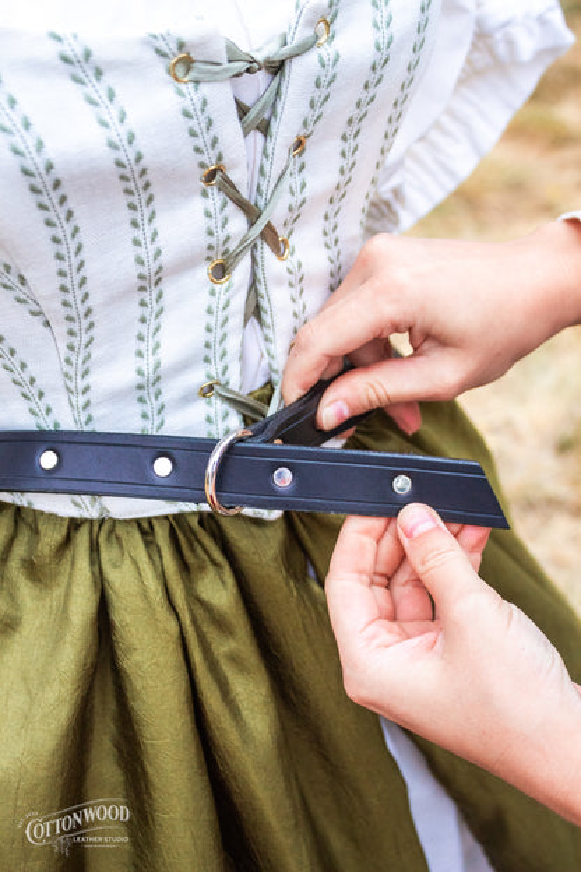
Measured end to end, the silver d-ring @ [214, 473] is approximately 0.040 m.
